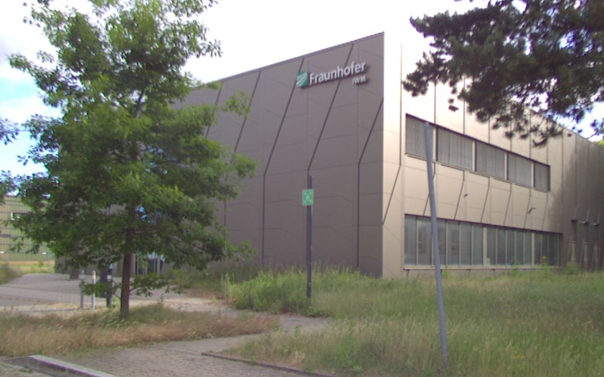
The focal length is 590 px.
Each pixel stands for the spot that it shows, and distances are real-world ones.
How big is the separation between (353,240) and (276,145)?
20.0 ft

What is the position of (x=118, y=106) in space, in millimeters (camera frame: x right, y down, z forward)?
(-3461, -1496, 11353)

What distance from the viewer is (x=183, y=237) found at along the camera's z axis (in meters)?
11.8

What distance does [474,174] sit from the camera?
28350 millimetres

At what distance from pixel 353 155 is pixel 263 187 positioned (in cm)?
527

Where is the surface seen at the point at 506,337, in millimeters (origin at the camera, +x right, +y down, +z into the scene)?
(2800, 1984, 7826)

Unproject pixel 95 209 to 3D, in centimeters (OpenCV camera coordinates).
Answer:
(-391, 39, 1129)

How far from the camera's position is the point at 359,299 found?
15.9 meters

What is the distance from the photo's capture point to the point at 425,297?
662 inches

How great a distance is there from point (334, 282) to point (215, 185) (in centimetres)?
749

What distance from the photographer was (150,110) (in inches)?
478

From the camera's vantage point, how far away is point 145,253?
11.2 m

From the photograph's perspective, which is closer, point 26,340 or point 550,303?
point 26,340

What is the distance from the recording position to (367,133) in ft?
76.8

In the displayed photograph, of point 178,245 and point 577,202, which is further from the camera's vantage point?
point 577,202

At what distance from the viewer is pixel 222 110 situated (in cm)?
1126

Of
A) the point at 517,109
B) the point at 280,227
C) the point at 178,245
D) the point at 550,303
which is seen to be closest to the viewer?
the point at 517,109

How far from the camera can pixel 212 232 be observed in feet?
40.1

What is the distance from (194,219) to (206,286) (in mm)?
12835

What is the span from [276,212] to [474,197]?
387 inches

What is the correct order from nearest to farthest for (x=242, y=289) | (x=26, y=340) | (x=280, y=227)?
(x=26, y=340) → (x=242, y=289) → (x=280, y=227)

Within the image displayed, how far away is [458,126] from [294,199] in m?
8.53
